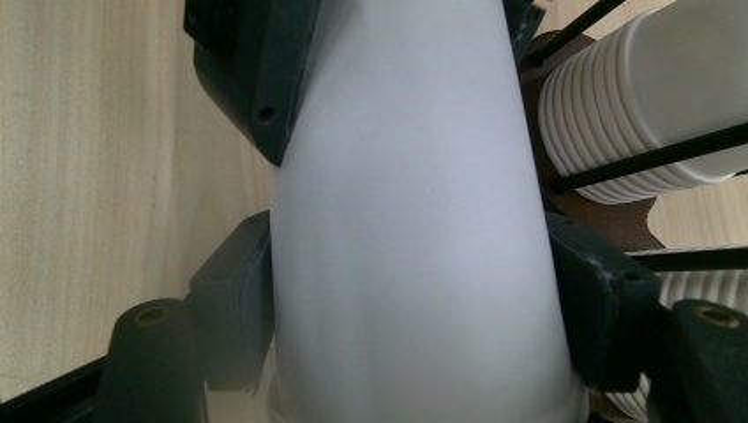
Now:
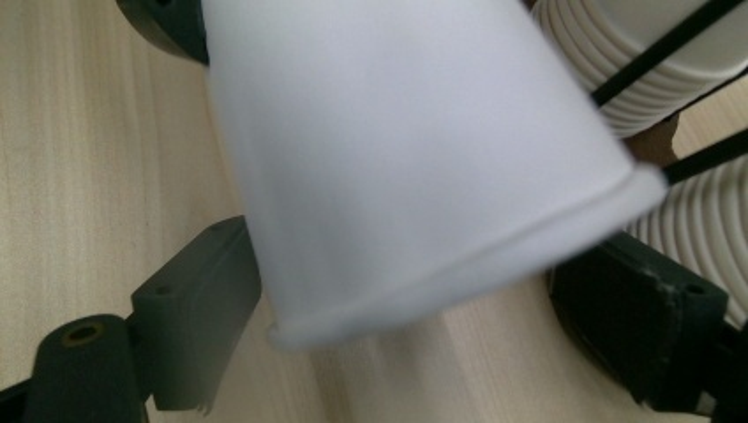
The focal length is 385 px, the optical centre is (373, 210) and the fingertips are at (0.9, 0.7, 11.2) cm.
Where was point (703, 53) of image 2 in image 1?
[707, 163]
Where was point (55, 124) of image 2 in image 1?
[64, 73]
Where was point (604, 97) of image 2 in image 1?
[611, 175]
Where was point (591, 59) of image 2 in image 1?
[611, 137]
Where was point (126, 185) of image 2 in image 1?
[135, 159]
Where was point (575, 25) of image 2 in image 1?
[606, 102]
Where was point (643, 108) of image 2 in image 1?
[637, 188]
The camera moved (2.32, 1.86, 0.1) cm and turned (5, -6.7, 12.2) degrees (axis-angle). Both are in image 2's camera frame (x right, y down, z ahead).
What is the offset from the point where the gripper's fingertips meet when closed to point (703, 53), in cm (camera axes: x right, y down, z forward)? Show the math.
In image 1: (707, 163)
Lens distortion: small
With the camera's turn undone = (707, 163) rotated by (-5, 6.7, -12.2) degrees = (772, 112)
Parallax in x = 772 - 703 = 69 px
Pixels from centre = 772 - 373 = 399 px
Depth = (focal length * move right - pixels from centre * move ahead) / parallax = (385 * 2.32 - 399 * 0.1) / 69 = (893.2 - 39.9) / 69 = 853.3 / 69 = 12.4 cm
Right of the camera = (x - centre x) * depth / focal length = (703 - 373) * 12.4 / 385 = 10.6 cm
Down from the camera = (y - centre y) * depth / focal length = (53 - 210) * 12.4 / 385 = -5.1 cm
From the fingertips = (right, down, depth) - fingertips = (10.6, -5.1, 12.4) - (0.9, 0.7, 11.2) = (9.7, -5.8, 1.2) cm
Between the fingers? no
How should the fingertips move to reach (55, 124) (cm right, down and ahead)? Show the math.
In image 1: (64, 73)
Lens distortion: small
With the camera's turn undone = (64, 73) rotated by (-5, 6.7, -12.2) degrees = (121, 175)
Parallax in x = 121 - 55 = 66 px
Pixels from centre = 121 - 373 = -252 px
Depth = (focal length * move right - pixels from centre * move ahead) / parallax = (385 * 2.32 - (-252) * 0.1) / 66 = (893.2 - (-25.2)) / 66 = 918.4 / 66 = 13.9 cm
Right of the camera ≈ -11.6 cm
Down from the camera ≈ -3.2 cm
From the fingertips = (right, down, depth) - fingertips = (-11.6, -3.2, 13.9) - (0.9, 0.7, 11.2) = (-12.5, -3.9, 2.7) cm
Between the fingers? no
